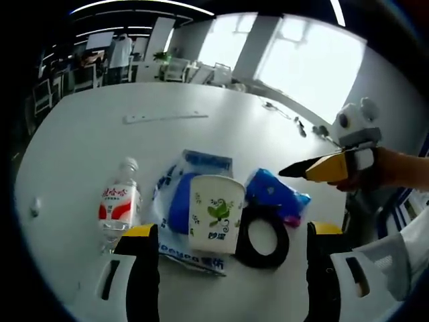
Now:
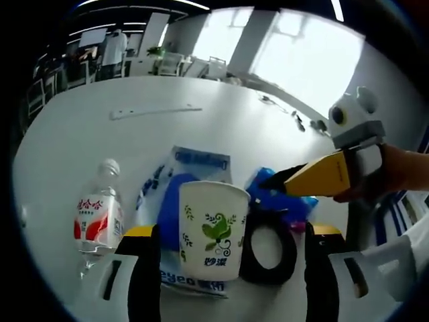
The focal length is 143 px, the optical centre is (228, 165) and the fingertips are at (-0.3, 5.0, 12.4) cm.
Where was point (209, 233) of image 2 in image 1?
[213, 213]
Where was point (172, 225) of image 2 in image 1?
[183, 212]
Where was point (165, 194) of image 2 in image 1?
[176, 189]
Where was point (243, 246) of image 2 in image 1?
[240, 229]
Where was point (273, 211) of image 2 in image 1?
[268, 206]
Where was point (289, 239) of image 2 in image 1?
[283, 231]
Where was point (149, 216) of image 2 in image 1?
[163, 205]
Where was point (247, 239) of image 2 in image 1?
[244, 228]
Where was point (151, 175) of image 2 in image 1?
[164, 173]
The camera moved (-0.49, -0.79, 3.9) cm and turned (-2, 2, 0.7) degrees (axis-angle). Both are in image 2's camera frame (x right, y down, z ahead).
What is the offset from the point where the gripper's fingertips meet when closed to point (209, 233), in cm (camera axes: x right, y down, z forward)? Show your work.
Match in image 1: (213, 213)
Lens distortion: too large to triangulate
Depth by eye ≈ 9.8 cm
Right of the camera ≈ -1.4 cm
Down from the camera ≈ 5.1 cm
Offset = (right, down, depth) - fingertips = (-1.4, 5.1, 9.8) - (-0.3, 5.0, 12.4) = (-1.1, 0.1, -2.6) cm
Between the fingers? maybe
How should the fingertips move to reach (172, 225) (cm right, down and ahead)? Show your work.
Match in image 1: (183, 212)
Lens distortion: too large to triangulate
Depth by eye ≈ 14.4 cm
Right of the camera ≈ -6.4 cm
Down from the camera ≈ 7.0 cm
Offset = (right, down, depth) - fingertips = (-6.4, 7.0, 14.4) - (-0.3, 5.0, 12.4) = (-6.1, 2.0, 2.0) cm
Between the fingers? no
